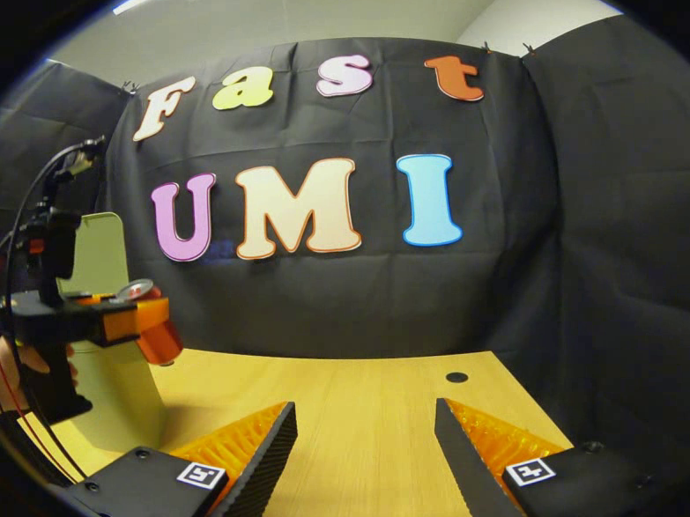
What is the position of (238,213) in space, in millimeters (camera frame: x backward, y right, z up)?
(-779, -299, 152)

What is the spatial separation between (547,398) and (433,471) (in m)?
0.661

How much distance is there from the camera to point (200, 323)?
80.1 centimetres

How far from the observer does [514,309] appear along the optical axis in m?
0.683

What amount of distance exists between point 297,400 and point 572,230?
822 mm

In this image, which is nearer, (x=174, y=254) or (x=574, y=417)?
(x=574, y=417)

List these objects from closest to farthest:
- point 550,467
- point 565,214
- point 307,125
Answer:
1. point 550,467
2. point 565,214
3. point 307,125

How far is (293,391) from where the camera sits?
52.4cm

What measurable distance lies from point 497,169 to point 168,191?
0.981 meters

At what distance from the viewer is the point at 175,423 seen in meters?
0.375

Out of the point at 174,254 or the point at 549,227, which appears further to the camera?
the point at 174,254

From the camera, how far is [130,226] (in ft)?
2.720

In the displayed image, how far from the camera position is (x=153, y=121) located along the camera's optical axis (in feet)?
2.848

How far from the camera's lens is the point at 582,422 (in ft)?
1.529

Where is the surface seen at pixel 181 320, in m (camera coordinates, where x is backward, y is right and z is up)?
(-0.808, -0.530, -0.202)

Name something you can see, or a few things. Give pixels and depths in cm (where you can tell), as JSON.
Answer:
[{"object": "can", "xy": [143, 291]}, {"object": "bin", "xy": [119, 387]}, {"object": "tabletop", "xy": [367, 412], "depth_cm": 43.1}]

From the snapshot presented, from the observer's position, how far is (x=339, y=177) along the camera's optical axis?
741mm

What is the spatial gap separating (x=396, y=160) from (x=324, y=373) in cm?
62.5
